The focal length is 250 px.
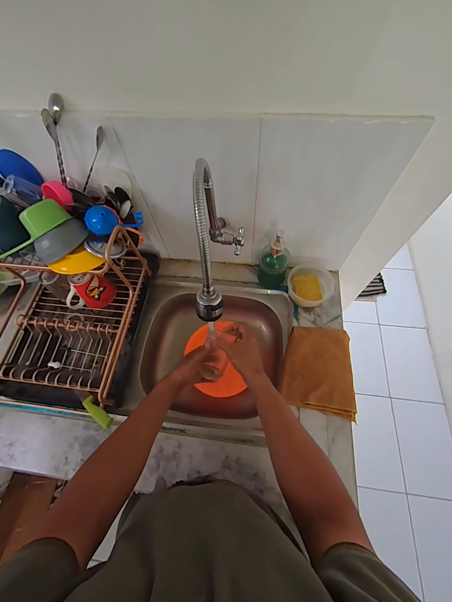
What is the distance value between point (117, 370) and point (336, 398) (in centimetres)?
51.9

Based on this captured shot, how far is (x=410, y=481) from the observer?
118.4 cm

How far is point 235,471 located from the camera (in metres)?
0.524

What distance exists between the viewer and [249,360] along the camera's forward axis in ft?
1.595

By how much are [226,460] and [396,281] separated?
4.962ft

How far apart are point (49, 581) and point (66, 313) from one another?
1.893ft

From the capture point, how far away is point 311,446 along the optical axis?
0.374 meters

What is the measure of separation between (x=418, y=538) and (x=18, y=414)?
5.244ft

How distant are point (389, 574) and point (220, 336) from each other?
0.369 m

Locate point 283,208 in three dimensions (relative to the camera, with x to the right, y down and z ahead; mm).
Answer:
(123, -199, 541)

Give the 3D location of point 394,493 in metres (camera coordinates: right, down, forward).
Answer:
(0.804, 0.917, 1.196)

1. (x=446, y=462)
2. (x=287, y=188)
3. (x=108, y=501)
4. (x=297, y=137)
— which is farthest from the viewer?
(x=446, y=462)

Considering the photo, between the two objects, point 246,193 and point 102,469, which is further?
point 246,193

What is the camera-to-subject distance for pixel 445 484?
116.7cm

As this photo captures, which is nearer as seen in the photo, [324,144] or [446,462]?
[324,144]

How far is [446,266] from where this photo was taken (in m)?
1.390

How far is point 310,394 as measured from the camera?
1.889 ft

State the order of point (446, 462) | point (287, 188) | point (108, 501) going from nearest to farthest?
point (108, 501)
point (287, 188)
point (446, 462)

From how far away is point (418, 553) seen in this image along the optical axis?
106.5cm

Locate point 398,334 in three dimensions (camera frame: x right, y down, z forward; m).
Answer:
(1.058, 0.204, 1.536)

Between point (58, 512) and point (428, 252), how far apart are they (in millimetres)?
1952

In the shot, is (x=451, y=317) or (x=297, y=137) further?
(x=451, y=317)

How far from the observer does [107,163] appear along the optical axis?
492mm
